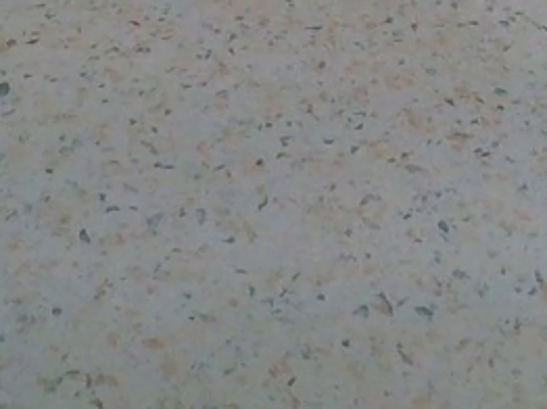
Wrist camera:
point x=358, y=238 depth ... 20.6 cm
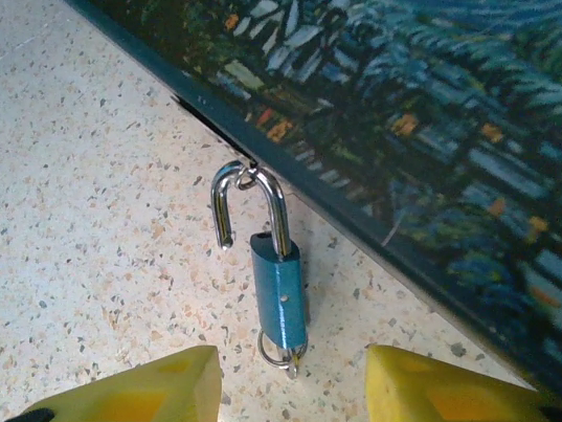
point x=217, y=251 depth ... 14.4 cm
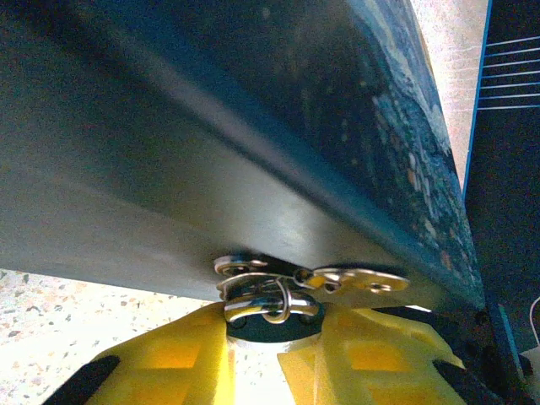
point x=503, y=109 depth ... 56.8 cm
